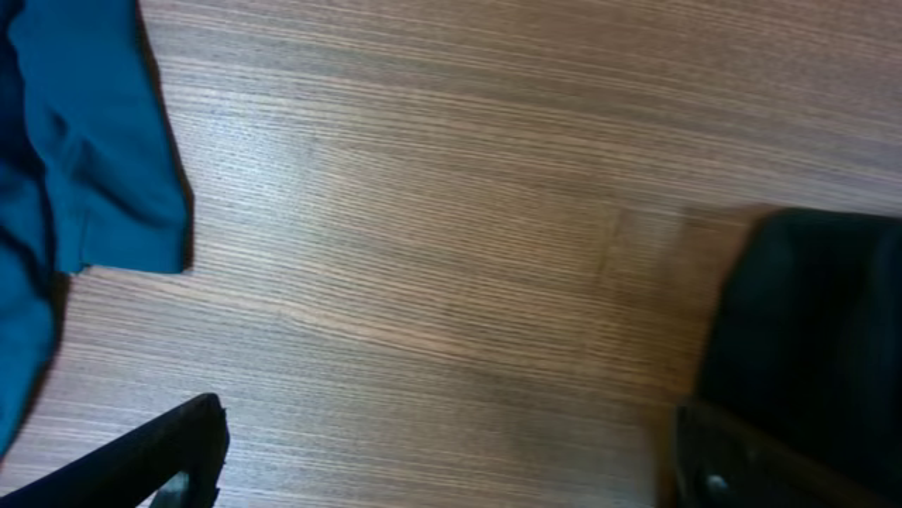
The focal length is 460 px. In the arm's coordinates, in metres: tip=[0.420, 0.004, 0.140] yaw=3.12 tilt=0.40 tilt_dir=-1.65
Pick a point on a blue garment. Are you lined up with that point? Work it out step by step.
Blue garment: pixel (92, 198)
Going straight down, the gripper lands at: (442, 303)
Gap right in the image ≈ -0.173 m
Gap up in the image ≈ 0.052 m
Image right, in the arm's axes = (cos(yaw), sin(yaw)) = (cos(3.12), sin(3.12)) = (-1.000, 0.022)
Image up, in the arm's axes = (-sin(yaw), cos(yaw)) = (-0.022, -1.000)
Move = gap right × image right + gap up × image up = -0.173 × (-1.000, 0.022) + 0.052 × (-0.022, -1.000) = (0.172, -0.056) m
Target = tip + move = (0.420, 0.004) + (0.172, -0.056) = (0.592, -0.052) m
Length of the move = √(0.172² + (-0.056)²) = 0.181 m
Lined up (within 0.02 m)? 0.181 ≥ 0.02, so no
